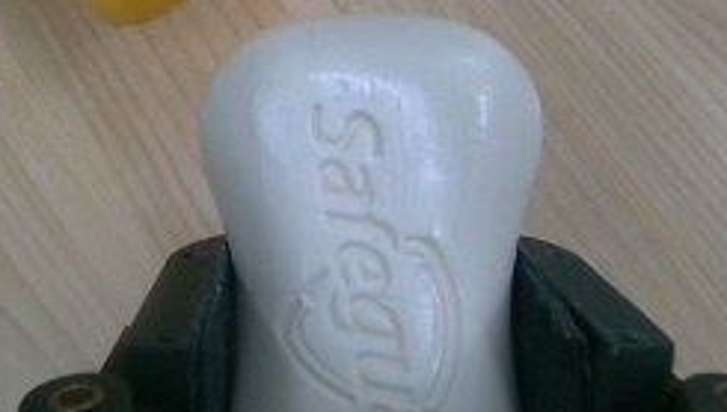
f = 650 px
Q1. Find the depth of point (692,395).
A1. 6.8 cm or so.

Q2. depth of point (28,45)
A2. 17.8 cm.

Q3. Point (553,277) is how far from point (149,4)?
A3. Somewhere around 13.8 cm.

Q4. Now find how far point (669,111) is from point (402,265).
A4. I'd say 14.0 cm.

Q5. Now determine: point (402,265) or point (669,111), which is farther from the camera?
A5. The farther one is point (669,111).

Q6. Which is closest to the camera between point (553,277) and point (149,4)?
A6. Point (553,277) is the nearer one.

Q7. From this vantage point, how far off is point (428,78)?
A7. Its depth is about 8.5 cm.

